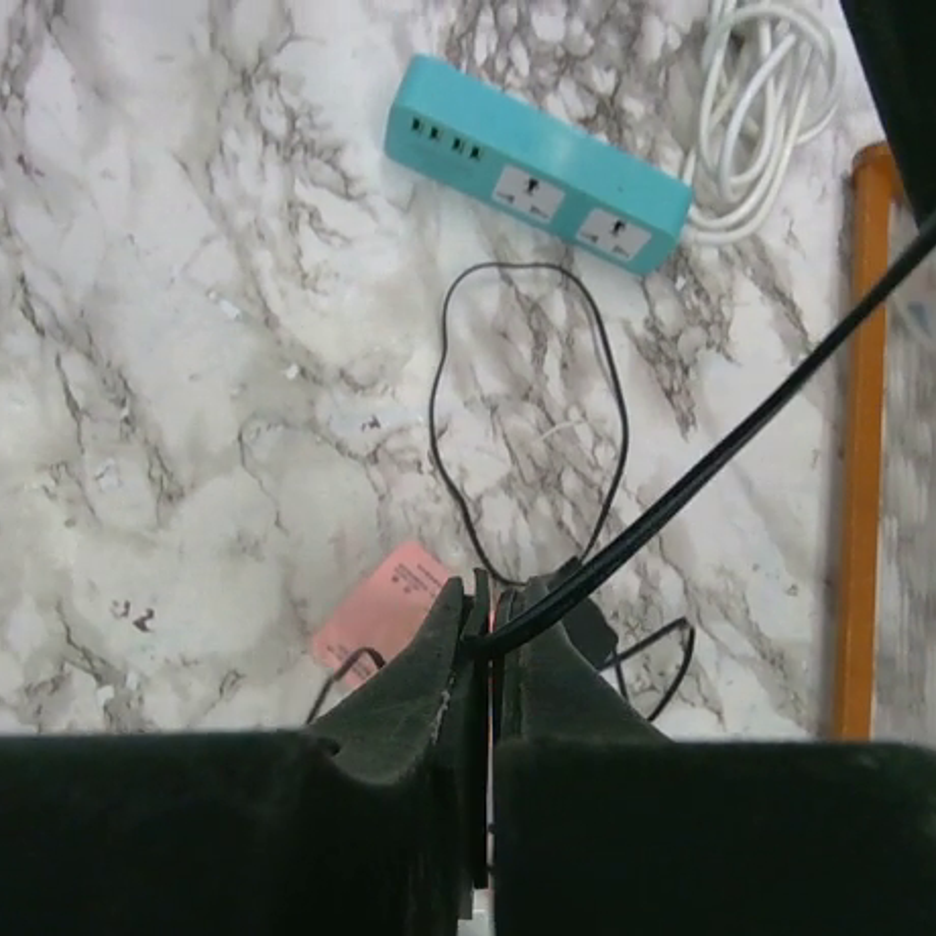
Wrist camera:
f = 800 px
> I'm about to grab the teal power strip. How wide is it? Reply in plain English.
Width-wise, the teal power strip comes in at 5.3 cm.
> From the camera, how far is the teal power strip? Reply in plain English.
The depth of the teal power strip is 38.4 cm.
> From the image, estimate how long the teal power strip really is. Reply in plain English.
Taking its longest dimension, the teal power strip measures about 15.3 cm.
